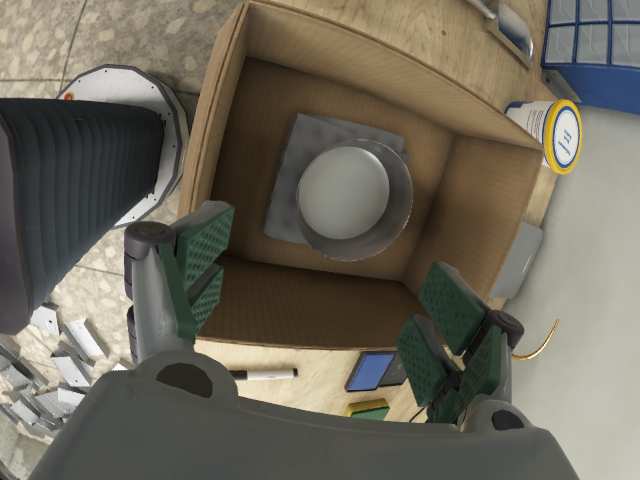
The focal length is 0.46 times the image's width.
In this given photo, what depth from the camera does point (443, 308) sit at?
111mm

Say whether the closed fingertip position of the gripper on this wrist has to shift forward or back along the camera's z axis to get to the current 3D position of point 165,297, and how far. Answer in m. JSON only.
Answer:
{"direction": "back", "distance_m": 0.075}

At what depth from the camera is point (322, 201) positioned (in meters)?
0.340

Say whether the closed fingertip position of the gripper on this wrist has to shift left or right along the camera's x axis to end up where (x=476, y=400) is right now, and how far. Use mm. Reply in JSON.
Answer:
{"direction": "right", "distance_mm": 35}

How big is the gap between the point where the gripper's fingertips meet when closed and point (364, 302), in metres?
0.238

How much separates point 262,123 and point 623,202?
2.085 ft

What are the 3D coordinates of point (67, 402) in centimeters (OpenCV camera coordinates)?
(-176.6, 113.6, 126.8)

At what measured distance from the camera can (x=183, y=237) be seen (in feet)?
0.262

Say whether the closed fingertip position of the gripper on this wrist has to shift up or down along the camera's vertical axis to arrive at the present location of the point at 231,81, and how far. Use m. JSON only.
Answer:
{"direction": "up", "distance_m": 0.145}

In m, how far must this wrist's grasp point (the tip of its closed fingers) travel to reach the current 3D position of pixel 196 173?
0.111

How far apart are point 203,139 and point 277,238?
20.6 cm

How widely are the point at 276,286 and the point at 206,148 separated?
0.650 ft

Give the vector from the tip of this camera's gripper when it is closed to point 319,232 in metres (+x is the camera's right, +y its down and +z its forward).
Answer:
(-0.002, -0.032, 0.223)

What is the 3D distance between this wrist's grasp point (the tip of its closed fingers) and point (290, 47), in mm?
209

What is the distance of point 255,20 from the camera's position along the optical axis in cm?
16.3

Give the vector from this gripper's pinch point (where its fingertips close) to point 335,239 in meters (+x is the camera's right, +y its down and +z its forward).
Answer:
(0.018, -0.023, 0.231)

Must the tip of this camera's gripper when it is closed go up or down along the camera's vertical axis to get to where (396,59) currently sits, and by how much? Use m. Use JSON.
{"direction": "up", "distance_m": 0.153}

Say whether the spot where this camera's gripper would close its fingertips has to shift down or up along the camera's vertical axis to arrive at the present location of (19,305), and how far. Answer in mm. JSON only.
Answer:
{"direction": "down", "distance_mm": 60}

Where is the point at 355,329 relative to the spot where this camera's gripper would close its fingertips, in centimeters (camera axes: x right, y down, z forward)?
(3.5, 7.0, 16.4)

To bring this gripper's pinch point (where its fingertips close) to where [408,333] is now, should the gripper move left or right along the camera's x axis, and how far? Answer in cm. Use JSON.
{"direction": "right", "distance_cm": 4.2}
